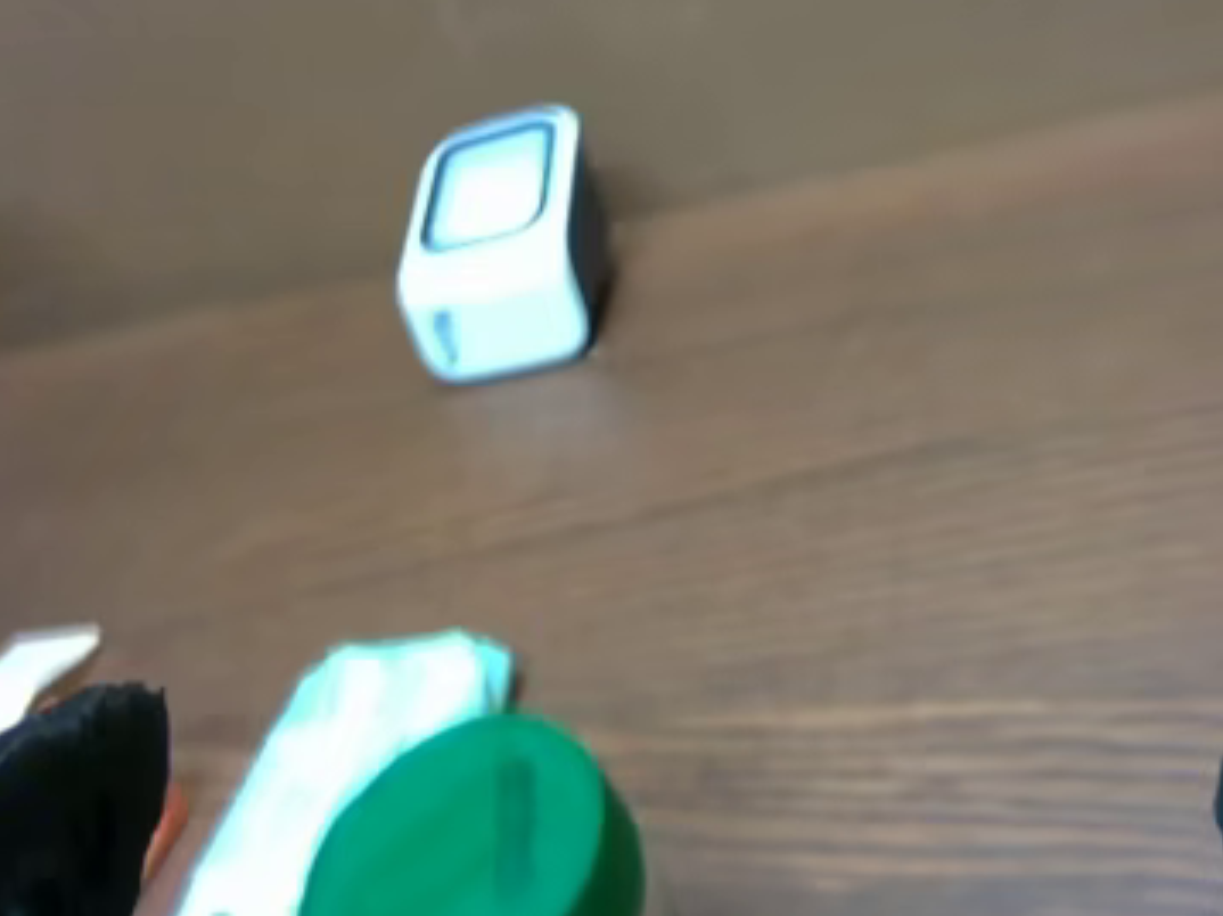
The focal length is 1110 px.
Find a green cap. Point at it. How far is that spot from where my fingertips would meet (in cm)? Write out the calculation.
Where the fingertips would meet: at (694, 747), depth ≈ 9.5 cm
Green cap: at (476, 863), depth ≈ 21.5 cm
Ahead = object depth − fingertip depth = 21.5 − 9.5 = 12.0 cm
Right of the fingertips ≈ -4.3 cm
Down from the fingertips ≈ 6.7 cm
Straight-line distance = √(ahead² + right² + down²) = √(12.0² + (-4.3)² + 6.7²) = 14.4 cm
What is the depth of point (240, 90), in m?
0.69
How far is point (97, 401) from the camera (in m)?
0.70
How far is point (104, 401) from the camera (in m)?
0.70
